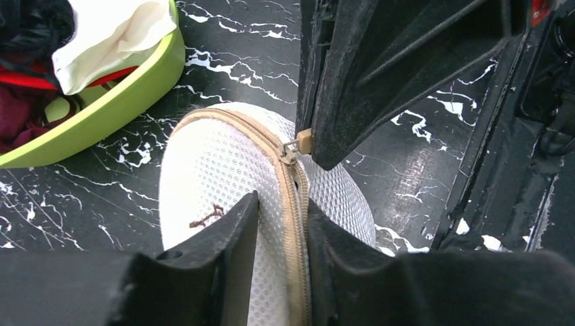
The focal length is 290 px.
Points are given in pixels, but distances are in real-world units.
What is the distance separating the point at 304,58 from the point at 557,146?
0.31 m

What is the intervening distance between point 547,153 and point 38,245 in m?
0.55

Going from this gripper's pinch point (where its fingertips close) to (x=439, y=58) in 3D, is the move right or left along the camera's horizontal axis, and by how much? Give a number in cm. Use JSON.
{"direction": "right", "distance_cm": 6.0}

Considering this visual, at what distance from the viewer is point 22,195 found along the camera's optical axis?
34.2cm

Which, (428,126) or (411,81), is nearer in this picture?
(411,81)

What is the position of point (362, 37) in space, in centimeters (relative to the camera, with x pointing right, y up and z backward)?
(2.4, 3.8, -8.7)

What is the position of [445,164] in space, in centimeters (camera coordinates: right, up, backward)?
(16.3, 0.1, -29.2)

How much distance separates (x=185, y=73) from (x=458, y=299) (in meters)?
0.36

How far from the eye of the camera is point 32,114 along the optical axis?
0.34 meters

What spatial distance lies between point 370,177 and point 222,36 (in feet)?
0.78

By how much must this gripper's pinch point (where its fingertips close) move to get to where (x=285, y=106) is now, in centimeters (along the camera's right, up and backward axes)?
(0.5, 8.4, -17.5)

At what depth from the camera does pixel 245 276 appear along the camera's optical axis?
0.341 feet

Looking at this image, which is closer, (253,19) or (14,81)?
(14,81)

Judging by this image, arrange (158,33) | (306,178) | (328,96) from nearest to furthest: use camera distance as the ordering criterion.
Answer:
(328,96), (306,178), (158,33)

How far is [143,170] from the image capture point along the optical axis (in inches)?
12.97

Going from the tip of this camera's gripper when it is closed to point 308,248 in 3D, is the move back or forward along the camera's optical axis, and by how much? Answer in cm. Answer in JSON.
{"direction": "back", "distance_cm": 5.1}

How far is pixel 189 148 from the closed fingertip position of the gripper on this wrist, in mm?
59

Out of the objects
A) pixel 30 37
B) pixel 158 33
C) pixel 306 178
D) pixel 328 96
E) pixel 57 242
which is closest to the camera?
pixel 328 96

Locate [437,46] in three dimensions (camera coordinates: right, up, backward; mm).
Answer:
(56, 43, -106)

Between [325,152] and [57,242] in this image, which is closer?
[325,152]

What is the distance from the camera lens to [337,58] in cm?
9.2

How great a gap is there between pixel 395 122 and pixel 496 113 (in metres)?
0.10

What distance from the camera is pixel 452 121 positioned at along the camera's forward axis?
29.9cm

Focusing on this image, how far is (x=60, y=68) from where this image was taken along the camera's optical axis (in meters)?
0.27

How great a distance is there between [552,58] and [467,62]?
294 millimetres

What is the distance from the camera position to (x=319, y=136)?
0.361 feet

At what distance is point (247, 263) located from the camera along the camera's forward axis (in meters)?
0.11
